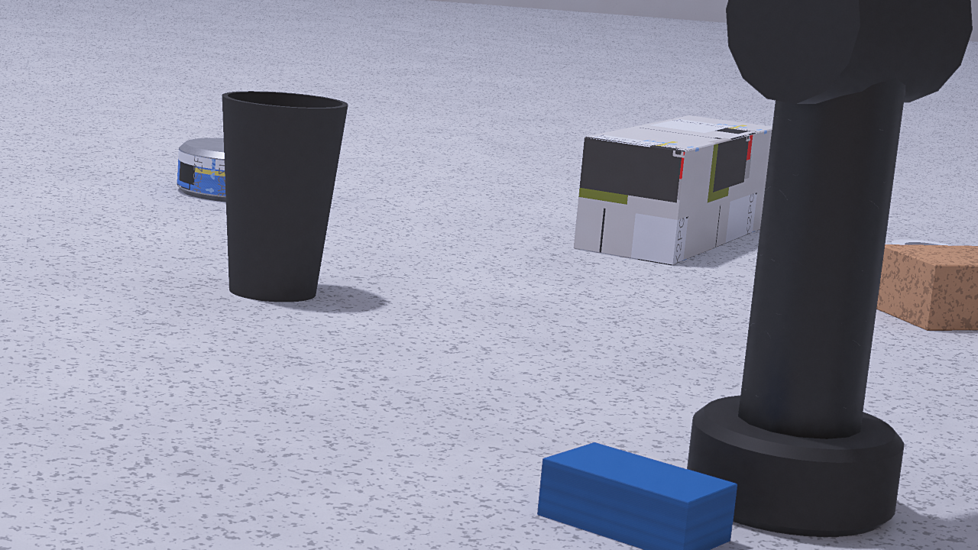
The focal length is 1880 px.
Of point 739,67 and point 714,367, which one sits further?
point 714,367

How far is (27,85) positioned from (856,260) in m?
1.338

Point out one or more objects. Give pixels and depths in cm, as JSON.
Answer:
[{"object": "block", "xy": [636, 499], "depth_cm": 68.5}, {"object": "box", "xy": [671, 188], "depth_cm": 123.1}]

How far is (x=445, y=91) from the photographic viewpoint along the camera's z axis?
218.6cm

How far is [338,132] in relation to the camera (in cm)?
102.4

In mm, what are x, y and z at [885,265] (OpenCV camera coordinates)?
(242, -6, 1147)

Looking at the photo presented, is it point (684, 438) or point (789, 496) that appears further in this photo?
point (684, 438)

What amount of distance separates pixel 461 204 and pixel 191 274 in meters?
0.363

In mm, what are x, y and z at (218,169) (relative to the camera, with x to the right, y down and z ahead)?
(-189, -74, 1320)

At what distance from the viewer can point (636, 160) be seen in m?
1.239

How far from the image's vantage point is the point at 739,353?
100.8 cm

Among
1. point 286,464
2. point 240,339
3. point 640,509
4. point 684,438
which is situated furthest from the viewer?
point 240,339

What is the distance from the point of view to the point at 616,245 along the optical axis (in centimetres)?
125.4

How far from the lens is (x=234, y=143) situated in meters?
1.016

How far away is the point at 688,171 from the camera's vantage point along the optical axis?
1.236m

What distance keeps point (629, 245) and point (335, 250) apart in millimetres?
200

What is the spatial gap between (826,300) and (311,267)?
0.395m

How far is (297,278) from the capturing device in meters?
1.032
